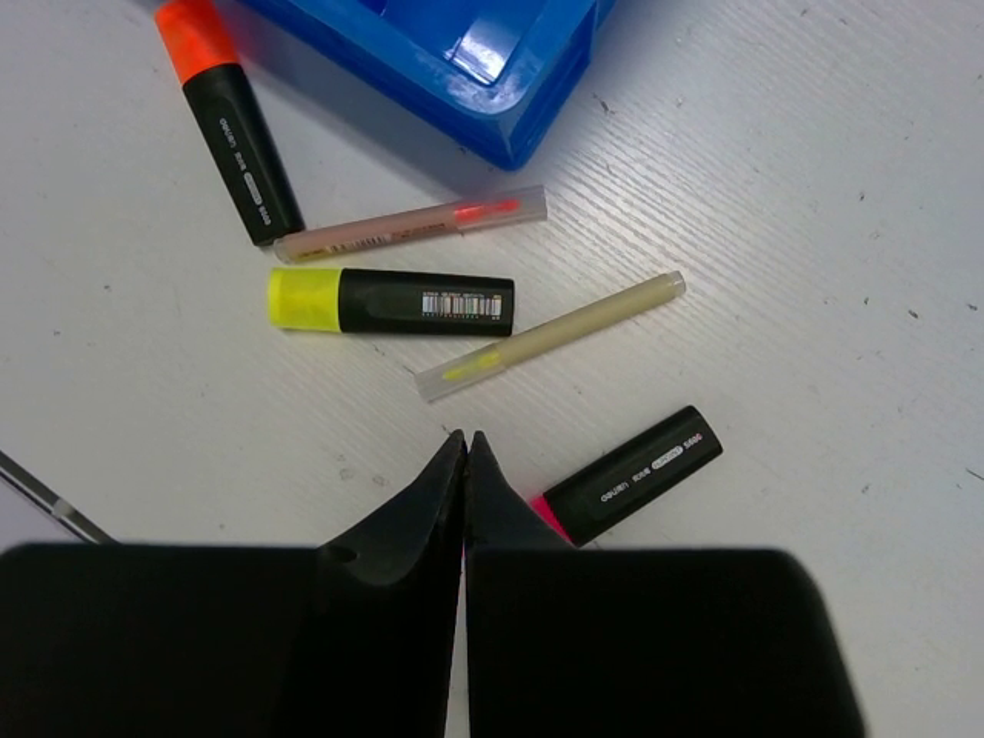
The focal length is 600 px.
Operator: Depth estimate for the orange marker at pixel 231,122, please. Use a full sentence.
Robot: Looking through the camera, the orange marker at pixel 231,122 is about 25.2 cm away.
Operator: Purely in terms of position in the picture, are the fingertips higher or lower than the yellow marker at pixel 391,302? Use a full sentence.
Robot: In the picture, the fingertips appear lower than the yellow marker at pixel 391,302.
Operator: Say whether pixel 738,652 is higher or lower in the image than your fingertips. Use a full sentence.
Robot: Pixel 738,652 is lower in the image.
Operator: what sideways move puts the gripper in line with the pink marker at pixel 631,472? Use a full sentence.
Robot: Relative to the jaws, the side-to-side position of the pink marker at pixel 631,472 is 6.3 cm to the right.
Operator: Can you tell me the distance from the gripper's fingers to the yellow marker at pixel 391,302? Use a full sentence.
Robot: The gap from the gripper tips to the yellow marker at pixel 391,302 is around 11.7 cm.
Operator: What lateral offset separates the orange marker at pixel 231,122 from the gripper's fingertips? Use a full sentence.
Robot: Seen from the wrist camera, the orange marker at pixel 231,122 is offset from the fingertips by 10.5 cm to the left.
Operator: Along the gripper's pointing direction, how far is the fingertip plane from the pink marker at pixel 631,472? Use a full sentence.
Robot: Only counting the approach direction, the pink marker at pixel 631,472 is forward of the fingertip plane by 4.4 cm.
